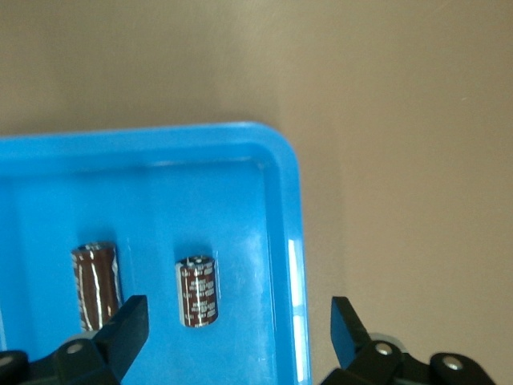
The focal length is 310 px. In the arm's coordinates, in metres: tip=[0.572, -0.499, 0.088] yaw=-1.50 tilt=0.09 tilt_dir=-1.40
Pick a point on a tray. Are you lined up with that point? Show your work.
Tray: pixel (171, 192)
Spot straight below the gripper: (237, 263)
Error right in the image ≈ -0.050 m
Error up in the image ≈ 0.060 m
Image right, in the arm's axes = (cos(yaw), sin(yaw)) = (cos(-1.50), sin(-1.50)) = (0.071, -0.997)
Image up, in the arm's axes = (-sin(yaw), cos(yaw)) = (0.997, 0.071)
Move = error right × image right + error up × image up = -0.050 × (0.071, -0.997) + 0.060 × (0.997, 0.071) = (0.056, 0.054) m
Target = tip + move = (0.572, -0.499) + (0.056, 0.054) = (0.628, -0.445) m
Distance to move = √(0.056² + 0.054²) = 0.078 m
Lined up (within 0.02 m)? 0.078 ≥ 0.02, so no
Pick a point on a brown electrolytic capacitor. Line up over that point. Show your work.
Brown electrolytic capacitor: pixel (94, 264)
Spot straight below the gripper: (237, 263)
Error right in the image ≈ -0.100 m
Error up in the image ≈ 0.012 m
Image right, in the arm's axes = (cos(yaw), sin(yaw)) = (cos(-1.50), sin(-1.50)) = (0.071, -0.997)
Image up, in the arm's axes = (-sin(yaw), cos(yaw)) = (0.997, 0.071)
Move = error right × image right + error up × image up = -0.100 × (0.071, -0.997) + 0.012 × (0.997, 0.071) = (0.005, 0.101) m
Target = tip + move = (0.572, -0.499) + (0.005, 0.101) = (0.577, -0.398) m
Distance to move = √(0.005² + 0.101²) = 0.101 m
Lined up to begin with (within 0.02 m)? 0.101 ≥ 0.02, so no
